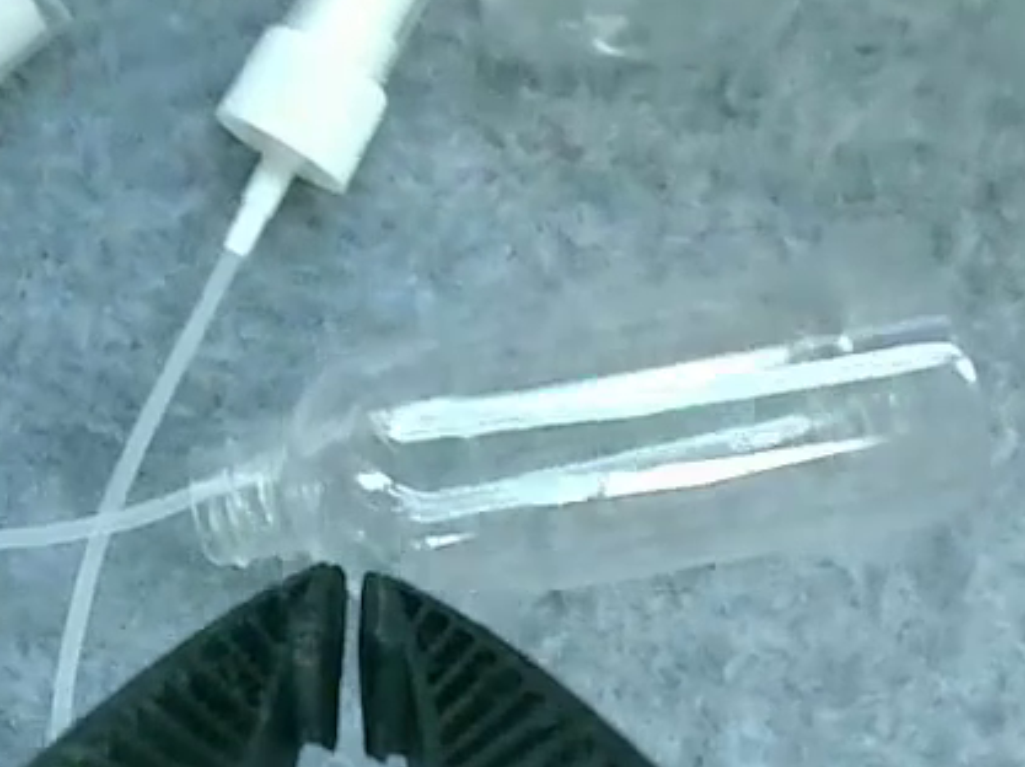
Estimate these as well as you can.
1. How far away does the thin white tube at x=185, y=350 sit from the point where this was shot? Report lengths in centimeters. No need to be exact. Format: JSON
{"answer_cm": 19}
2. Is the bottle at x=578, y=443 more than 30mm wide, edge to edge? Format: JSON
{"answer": true}
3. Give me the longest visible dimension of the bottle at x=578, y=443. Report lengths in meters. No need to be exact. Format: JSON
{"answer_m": 0.13}
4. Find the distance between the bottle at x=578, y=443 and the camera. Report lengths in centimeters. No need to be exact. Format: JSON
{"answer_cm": 19}
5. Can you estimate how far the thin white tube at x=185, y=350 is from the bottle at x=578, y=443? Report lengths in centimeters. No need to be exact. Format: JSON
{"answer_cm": 7}
